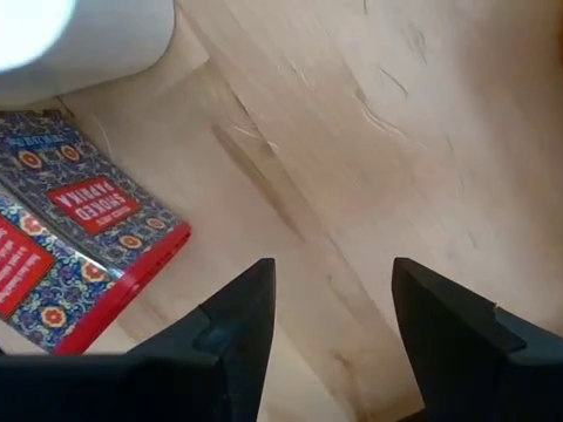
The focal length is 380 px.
**Estimate depth: the spot at (126, 252). A rough figure will do. Tell me briefly.**
The spot at (126, 252) sits 0.14 m from the camera.

**Of the red-edged paprika tin @ (41, 223) and the spot at (138, 238), which one is farther from the camera? Use a full sentence.**
Comparing the red-edged paprika tin @ (41, 223) and the spot at (138, 238), the more distant object is the spot at (138, 238).

**Can you tell how far the spot at (203, 195) is from the camera? A rough figure will do. Use a full sentence.**
From the viewpoint of this photo, the spot at (203, 195) is 0.18 m away.

